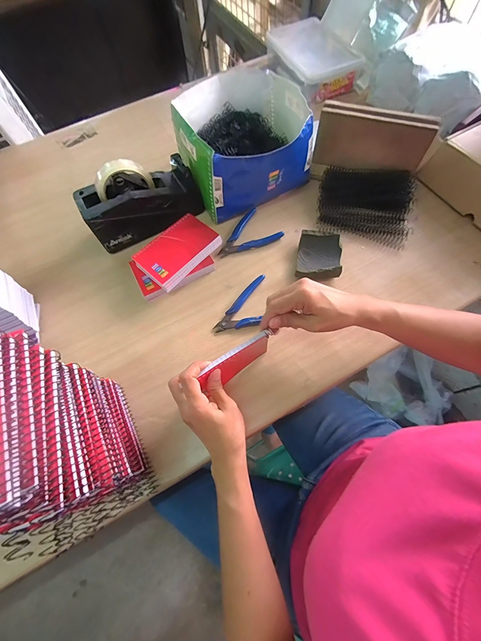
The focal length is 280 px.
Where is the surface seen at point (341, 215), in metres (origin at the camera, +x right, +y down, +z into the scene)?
(0.196, -0.202, 0.545)

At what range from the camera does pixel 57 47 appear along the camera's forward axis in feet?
5.759

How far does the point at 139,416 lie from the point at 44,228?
42.7cm

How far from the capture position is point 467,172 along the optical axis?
1.692 feet

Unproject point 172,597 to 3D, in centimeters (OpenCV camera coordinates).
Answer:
(-25.5, 104.0, 105.8)

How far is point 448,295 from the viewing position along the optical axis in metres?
0.470

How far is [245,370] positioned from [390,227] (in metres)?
0.377

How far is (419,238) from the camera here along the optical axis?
1.678ft

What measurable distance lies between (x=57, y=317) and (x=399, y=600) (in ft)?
1.806

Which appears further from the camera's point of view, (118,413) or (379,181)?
(379,181)

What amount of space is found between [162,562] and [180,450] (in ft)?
3.476

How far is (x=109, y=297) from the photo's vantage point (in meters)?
0.499

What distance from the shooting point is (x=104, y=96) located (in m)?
2.076

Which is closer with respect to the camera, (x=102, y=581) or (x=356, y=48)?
(x=356, y=48)

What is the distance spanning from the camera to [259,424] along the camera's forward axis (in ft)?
1.325

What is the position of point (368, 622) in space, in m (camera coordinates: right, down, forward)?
(0.075, 0.178, 0.166)

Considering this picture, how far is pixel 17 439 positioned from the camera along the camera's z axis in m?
0.201

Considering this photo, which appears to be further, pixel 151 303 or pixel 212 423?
pixel 151 303

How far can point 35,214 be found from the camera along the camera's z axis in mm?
575

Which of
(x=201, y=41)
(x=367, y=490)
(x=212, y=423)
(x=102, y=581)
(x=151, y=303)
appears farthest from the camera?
(x=201, y=41)

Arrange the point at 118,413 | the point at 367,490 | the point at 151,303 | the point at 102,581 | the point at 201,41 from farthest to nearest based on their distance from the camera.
the point at 201,41 → the point at 102,581 → the point at 151,303 → the point at 118,413 → the point at 367,490

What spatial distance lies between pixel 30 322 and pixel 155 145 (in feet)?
1.632

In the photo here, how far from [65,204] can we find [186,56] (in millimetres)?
2151
